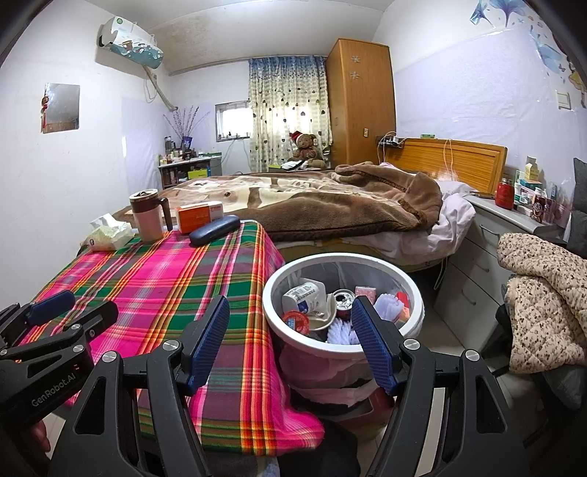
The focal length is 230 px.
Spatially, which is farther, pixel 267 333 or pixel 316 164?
pixel 316 164

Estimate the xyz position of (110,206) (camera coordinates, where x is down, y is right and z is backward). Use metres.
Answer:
(-0.325, -1.550, -1.521)

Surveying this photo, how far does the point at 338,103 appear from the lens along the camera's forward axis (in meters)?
2.053

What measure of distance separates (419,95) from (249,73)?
6.816ft

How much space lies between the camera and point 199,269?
1.289ft

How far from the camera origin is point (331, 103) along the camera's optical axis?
7.633ft

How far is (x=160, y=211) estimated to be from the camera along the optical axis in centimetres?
53.8

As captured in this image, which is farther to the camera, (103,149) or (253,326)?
(103,149)

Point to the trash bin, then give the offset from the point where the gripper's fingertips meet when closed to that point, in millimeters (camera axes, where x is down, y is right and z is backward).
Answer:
(414,290), offset (35, 191, -171)

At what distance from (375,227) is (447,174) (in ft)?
2.956

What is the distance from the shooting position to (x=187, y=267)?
407 millimetres

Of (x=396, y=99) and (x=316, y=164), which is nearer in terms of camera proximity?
(x=396, y=99)

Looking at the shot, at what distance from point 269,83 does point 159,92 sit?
1410 millimetres

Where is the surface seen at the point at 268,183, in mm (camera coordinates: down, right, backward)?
(-433, -138, -1589)

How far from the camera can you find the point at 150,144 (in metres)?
2.076

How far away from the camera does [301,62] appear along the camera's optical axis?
86.15 inches

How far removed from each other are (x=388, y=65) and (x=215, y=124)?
2.220m

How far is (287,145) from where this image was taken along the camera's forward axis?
267.7 centimetres
